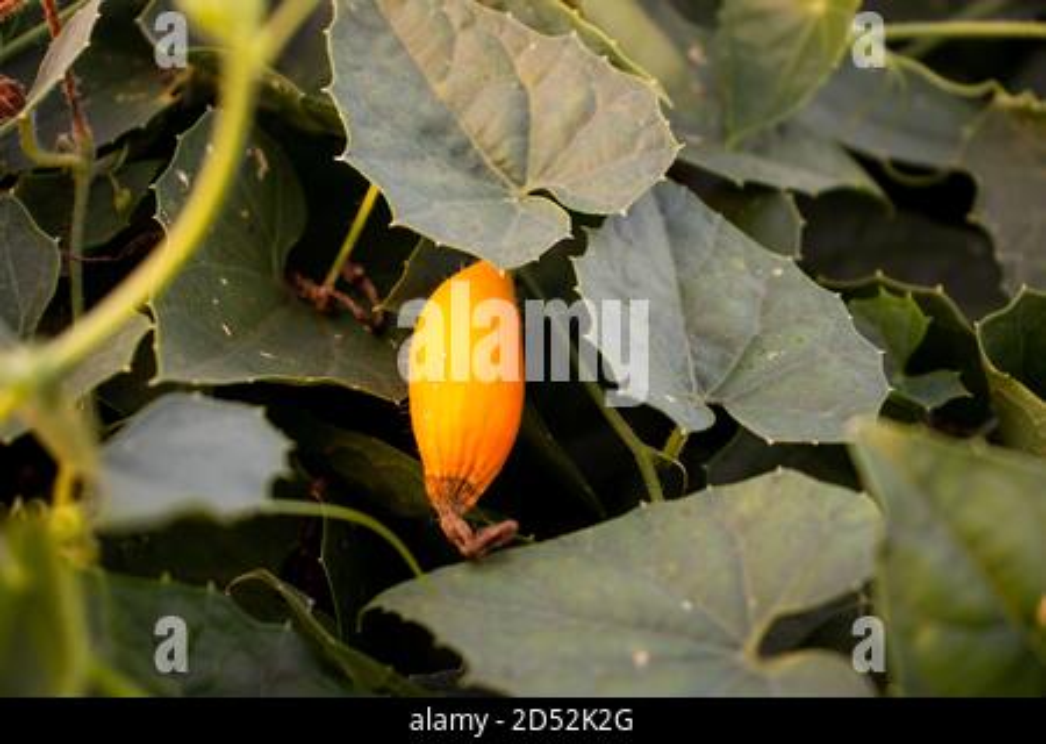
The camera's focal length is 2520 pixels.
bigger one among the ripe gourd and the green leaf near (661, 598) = green leaf
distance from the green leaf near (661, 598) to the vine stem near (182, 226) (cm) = 10.4
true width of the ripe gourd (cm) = 2.1
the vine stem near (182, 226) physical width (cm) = 0.4
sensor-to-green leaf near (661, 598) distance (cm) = 41.7
